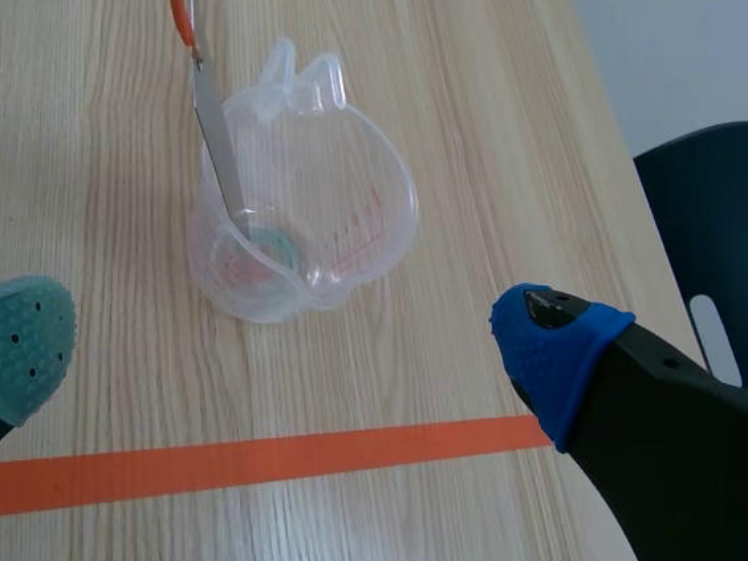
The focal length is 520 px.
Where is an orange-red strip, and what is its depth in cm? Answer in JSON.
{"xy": [64, 482], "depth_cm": 21.1}
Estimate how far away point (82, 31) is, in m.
0.286
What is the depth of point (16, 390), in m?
0.093
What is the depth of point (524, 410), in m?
0.330
